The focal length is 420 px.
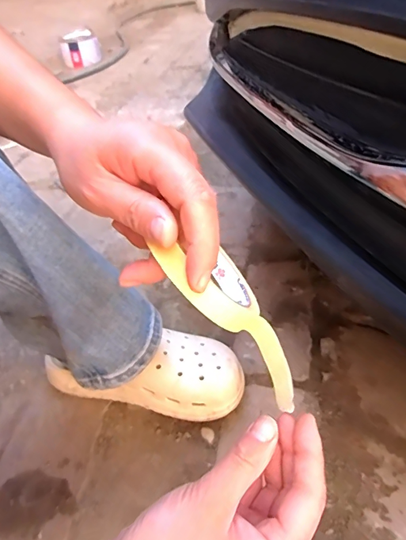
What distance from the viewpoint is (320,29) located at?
0.917 ft

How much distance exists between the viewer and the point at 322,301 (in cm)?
62.5

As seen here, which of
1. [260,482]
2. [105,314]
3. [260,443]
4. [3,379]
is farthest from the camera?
[3,379]

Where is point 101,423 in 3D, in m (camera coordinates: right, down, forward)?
(-0.124, 0.189, 0.503)

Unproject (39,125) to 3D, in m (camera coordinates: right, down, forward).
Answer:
(-0.107, -0.094, 0.272)

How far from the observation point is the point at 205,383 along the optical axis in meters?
0.472

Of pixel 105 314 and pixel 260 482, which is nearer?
pixel 260 482

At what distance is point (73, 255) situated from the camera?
0.340 metres

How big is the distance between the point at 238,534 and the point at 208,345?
0.303 m

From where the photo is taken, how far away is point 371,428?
47.3 centimetres

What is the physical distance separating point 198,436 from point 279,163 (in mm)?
319

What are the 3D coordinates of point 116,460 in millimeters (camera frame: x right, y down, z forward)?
(-100, 220, 472)

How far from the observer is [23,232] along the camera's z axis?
1.003 ft

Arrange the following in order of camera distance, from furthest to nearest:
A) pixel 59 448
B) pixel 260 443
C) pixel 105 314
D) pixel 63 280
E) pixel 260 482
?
pixel 59 448
pixel 105 314
pixel 63 280
pixel 260 482
pixel 260 443

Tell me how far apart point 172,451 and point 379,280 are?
313 mm

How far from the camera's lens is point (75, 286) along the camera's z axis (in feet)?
1.146

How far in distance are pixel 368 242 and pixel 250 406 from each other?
0.924 ft

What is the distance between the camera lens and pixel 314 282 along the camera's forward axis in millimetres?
654

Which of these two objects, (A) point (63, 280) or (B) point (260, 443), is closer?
(B) point (260, 443)

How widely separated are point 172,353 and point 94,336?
0.431 feet

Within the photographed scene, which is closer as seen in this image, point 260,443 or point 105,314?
point 260,443

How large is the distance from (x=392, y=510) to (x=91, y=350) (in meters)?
0.332

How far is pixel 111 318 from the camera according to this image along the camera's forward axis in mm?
391
